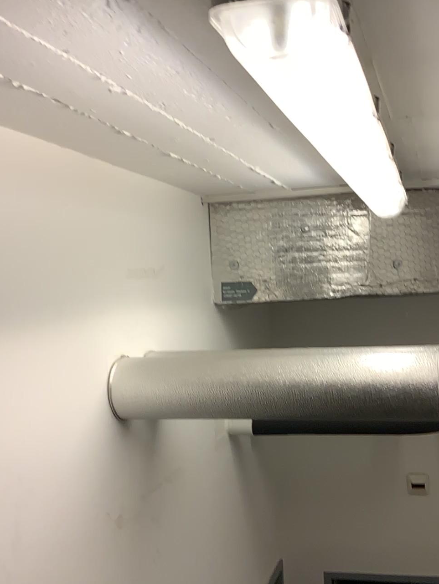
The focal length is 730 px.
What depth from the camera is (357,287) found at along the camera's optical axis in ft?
7.55

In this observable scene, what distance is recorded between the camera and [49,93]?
1090 millimetres

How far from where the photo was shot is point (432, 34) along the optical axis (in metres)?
0.88

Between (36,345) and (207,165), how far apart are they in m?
0.65

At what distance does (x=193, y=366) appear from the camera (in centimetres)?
161

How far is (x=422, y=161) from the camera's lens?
6.07 ft

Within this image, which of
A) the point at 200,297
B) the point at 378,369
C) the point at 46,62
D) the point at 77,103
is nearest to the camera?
the point at 46,62

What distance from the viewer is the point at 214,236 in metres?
2.39

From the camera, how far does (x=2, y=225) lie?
1.28 meters

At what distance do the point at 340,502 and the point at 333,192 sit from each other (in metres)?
1.55

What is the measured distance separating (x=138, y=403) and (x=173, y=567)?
2.01ft

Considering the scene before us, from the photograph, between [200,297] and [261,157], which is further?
[200,297]

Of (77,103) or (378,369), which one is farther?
(378,369)

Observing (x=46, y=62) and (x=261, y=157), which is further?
(x=261, y=157)

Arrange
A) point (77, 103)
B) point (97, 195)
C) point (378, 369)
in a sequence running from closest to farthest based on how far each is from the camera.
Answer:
point (77, 103), point (378, 369), point (97, 195)

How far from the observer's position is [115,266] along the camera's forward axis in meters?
1.72

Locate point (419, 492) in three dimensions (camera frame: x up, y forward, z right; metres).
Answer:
(-0.85, 3.02, 0.84)

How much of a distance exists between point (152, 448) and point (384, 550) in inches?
64.8

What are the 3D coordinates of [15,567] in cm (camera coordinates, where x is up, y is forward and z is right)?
(-47, 125, -34)

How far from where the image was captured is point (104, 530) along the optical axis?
1589mm

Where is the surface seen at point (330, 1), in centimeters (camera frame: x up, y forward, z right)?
(25, 63, 10)

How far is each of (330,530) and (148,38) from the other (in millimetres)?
2676

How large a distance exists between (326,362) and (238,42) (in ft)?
3.26
